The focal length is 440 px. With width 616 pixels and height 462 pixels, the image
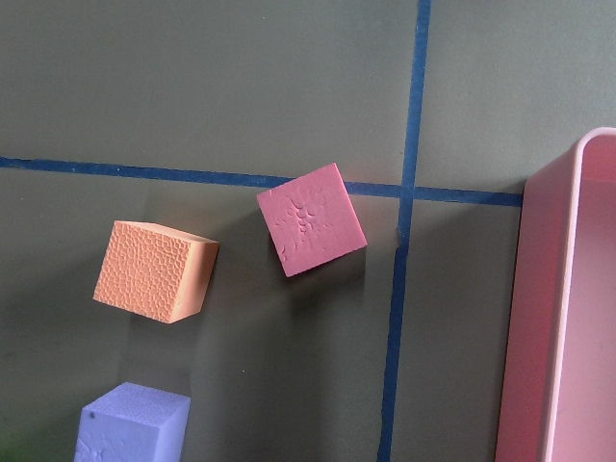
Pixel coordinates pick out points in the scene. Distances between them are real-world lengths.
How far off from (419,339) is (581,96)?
0.737ft

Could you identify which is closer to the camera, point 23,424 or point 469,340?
point 469,340

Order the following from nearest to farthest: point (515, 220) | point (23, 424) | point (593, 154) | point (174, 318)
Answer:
1. point (593, 154)
2. point (174, 318)
3. point (515, 220)
4. point (23, 424)

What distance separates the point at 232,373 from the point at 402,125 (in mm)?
245

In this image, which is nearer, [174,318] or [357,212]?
[174,318]

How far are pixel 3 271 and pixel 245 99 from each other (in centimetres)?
26.4

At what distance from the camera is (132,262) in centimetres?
31.6

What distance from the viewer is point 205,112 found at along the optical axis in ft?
1.23

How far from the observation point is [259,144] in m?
0.37

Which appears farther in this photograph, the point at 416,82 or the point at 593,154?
the point at 416,82

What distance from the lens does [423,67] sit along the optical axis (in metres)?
0.35

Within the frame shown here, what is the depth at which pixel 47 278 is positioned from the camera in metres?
0.39

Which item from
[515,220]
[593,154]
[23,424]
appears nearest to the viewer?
[593,154]

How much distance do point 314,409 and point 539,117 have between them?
0.950ft

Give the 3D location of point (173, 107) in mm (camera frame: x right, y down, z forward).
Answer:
(-115, -104, 379)

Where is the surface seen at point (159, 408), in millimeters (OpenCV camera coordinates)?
(-115, 137, 341)

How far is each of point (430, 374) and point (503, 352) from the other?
0.06 metres

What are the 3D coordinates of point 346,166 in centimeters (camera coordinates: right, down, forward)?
(3.1, -5.1, 36.0)

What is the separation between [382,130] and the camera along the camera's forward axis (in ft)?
1.17

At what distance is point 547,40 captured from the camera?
34.4 cm

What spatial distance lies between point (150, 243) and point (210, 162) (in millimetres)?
93

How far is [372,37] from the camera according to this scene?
36.0 centimetres

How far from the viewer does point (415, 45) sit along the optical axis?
356 mm
